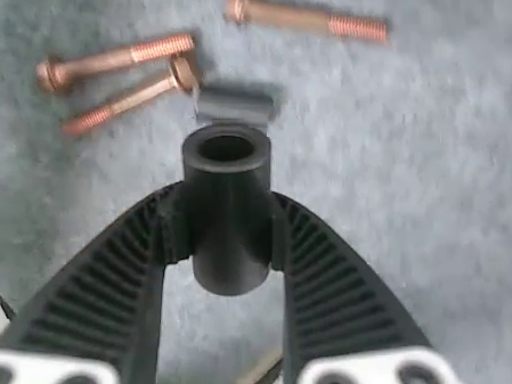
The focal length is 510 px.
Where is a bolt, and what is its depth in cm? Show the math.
Position in the image: (57, 75)
Endpoints: (36, 78), (189, 51)
Apparent size = √((189 - 36)² + (78 - 51)²) = 155 px
Real size ≈ 7.1 cm
Depth = focal length · real size / apparent size = 510 · 7.1 / 155 = 23.4 cm
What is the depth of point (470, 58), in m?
0.24
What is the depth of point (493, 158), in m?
0.25
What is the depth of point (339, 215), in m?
0.26
